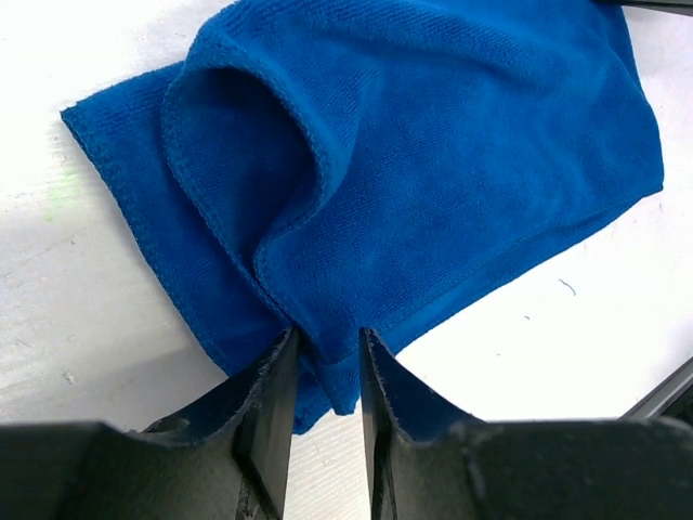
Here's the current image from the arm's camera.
What is the depth value of point x=615, y=328? Roughly is fine.
=> ~13 inches
What is the depth value of point x=83, y=144? Roughly is fine.
=> ~5 inches
What is the depth value of point x=596, y=302? Roughly is fine.
=> ~12 inches
